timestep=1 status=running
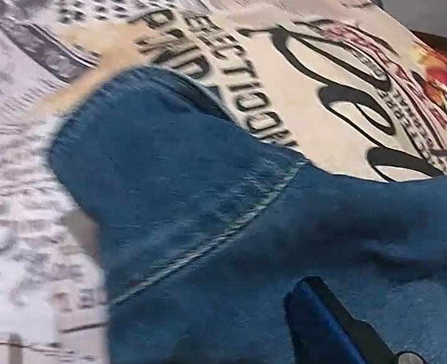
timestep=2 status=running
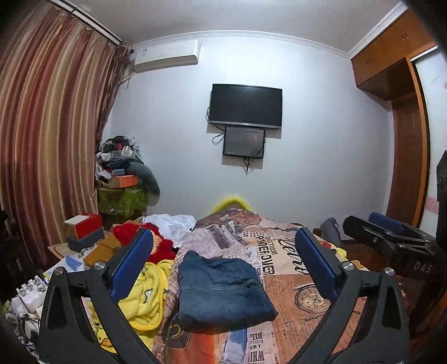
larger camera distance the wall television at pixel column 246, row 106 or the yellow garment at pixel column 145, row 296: wall television
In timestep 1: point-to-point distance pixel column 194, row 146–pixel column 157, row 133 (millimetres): 14
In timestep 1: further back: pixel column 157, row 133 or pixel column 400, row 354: pixel column 157, row 133
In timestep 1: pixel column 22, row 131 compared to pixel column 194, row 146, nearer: pixel column 194, row 146
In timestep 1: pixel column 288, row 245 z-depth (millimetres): 113
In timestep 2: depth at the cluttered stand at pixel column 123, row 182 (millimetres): 1395
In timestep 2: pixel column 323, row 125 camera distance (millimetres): 1629
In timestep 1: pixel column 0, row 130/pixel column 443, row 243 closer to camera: pixel column 443, row 243
